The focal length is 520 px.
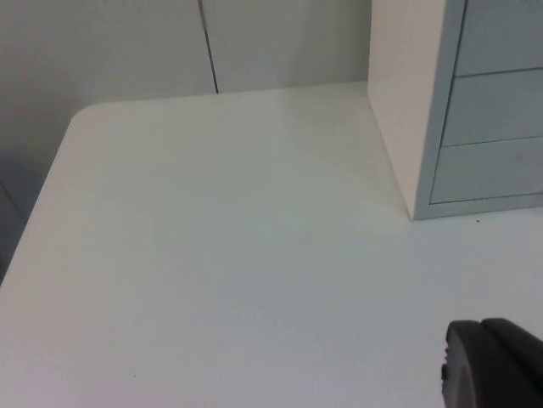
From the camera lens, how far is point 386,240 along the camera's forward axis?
0.541 meters

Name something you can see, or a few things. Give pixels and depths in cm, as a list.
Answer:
- grey partition wall (127, 42): 71.5 cm

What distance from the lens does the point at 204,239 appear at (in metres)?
0.563

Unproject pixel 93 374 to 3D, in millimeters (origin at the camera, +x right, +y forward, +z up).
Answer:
(-156, 454, -139)

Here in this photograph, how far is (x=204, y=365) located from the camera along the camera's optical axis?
0.453 meters

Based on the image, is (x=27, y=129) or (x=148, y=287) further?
(x=27, y=129)

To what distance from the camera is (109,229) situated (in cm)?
58.3

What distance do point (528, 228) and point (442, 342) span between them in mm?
174

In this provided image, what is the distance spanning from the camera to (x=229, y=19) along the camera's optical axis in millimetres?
699

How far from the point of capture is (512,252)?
1.697ft

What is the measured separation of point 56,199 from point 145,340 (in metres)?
0.249

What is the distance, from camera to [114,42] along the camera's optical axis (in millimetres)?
712

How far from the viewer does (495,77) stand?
44.2 cm

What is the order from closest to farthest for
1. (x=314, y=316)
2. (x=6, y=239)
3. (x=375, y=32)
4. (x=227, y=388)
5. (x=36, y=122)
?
(x=227, y=388), (x=314, y=316), (x=375, y=32), (x=36, y=122), (x=6, y=239)

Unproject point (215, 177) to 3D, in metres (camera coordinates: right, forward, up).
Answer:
(-0.072, 0.637, 0.044)

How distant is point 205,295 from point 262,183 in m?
0.172

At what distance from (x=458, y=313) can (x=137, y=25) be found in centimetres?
53.5
